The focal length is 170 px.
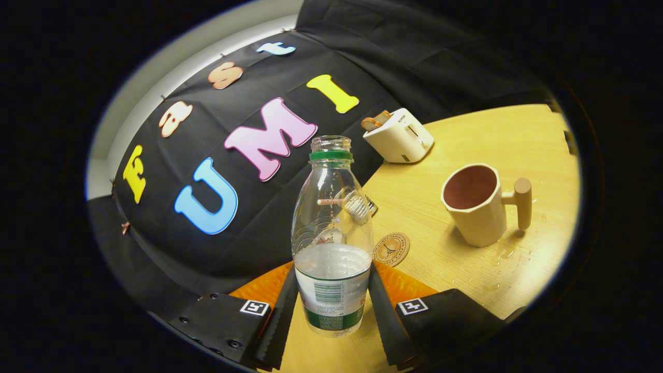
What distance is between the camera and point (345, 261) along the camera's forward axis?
0.102 meters

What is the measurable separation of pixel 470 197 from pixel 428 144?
33.9cm

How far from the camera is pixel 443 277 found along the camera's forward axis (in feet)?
0.602

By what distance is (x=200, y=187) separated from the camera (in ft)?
1.799

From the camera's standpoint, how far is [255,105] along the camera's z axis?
0.617 metres

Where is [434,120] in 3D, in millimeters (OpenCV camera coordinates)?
(634, -541, 868)

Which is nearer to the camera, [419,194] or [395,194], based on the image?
[419,194]

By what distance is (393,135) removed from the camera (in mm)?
448

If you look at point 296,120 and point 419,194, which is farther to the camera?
point 296,120

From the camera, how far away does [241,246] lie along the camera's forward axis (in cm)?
60.2

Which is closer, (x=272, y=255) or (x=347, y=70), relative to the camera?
(x=272, y=255)

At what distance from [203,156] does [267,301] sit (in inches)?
30.05

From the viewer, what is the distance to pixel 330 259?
101 mm

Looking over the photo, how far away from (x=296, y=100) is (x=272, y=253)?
0.798 meters

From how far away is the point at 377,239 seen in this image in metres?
0.385

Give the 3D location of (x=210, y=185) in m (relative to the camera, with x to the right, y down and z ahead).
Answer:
(-0.522, -0.039, 0.562)

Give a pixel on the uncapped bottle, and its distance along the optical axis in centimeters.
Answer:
[332,243], 10.3 centimeters

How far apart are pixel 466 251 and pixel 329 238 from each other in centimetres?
22.8
